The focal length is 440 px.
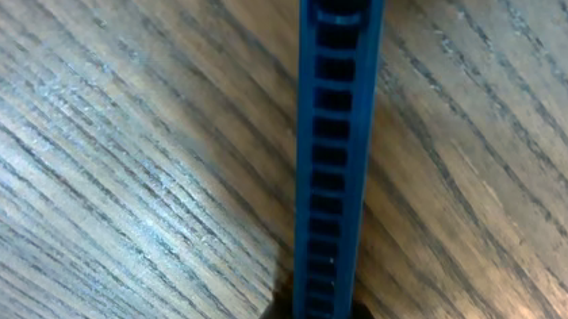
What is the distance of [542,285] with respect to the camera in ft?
0.287

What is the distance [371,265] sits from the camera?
0.087m

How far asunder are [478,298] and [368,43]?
6.0 centimetres

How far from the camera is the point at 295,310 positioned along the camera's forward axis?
8.8cm

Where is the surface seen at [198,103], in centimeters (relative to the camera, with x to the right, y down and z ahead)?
(-1.4, -0.9, 7.4)

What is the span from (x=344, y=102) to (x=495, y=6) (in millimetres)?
27

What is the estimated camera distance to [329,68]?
0.222ft

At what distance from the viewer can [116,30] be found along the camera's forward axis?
6.9 cm

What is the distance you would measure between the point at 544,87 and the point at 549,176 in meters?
0.017

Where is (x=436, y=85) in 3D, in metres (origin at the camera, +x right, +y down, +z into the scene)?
(0.025, -0.012, 0.070)

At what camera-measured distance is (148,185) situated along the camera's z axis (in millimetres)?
82

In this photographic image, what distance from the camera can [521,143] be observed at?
0.073 meters

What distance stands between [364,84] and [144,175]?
42 millimetres

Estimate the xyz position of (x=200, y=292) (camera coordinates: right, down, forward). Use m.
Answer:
(-0.017, 0.028, 0.093)

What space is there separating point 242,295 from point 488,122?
5.9 centimetres

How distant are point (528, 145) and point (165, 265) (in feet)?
0.237

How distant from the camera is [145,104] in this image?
7.4cm

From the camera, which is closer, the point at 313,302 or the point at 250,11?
the point at 250,11

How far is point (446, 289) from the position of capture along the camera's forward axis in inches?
3.52
